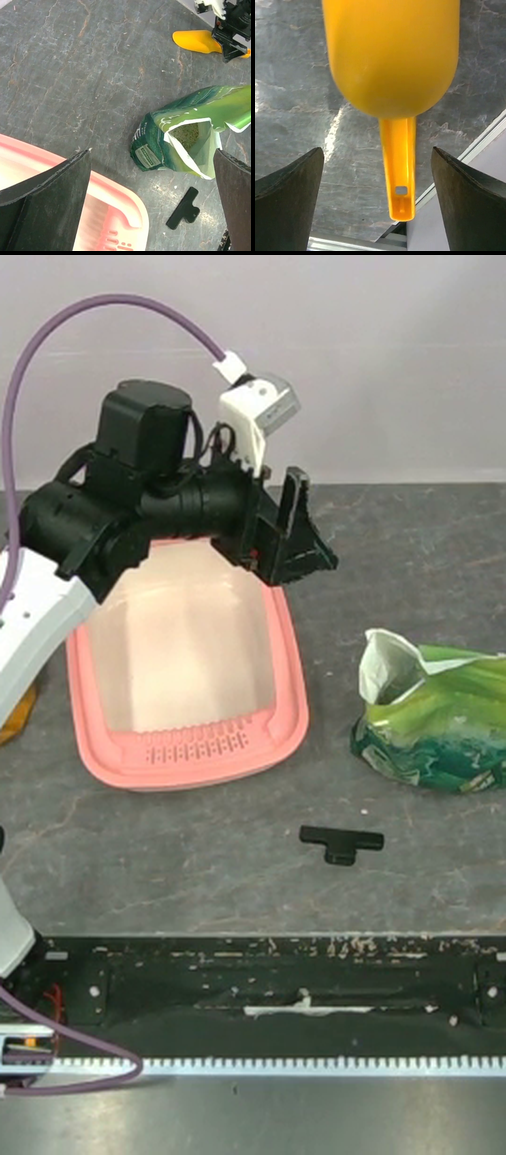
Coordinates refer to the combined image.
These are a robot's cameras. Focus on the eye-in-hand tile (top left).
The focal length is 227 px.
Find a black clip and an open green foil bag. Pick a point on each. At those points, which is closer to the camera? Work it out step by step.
Black clip: pixel (183, 208), depth: about 49.1 cm
Open green foil bag: pixel (223, 104), depth: about 33.7 cm
Compare the depths: 33.7 < 49.1
Closer: open green foil bag
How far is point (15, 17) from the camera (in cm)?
51.0
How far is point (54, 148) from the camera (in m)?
0.46
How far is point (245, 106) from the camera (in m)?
0.32
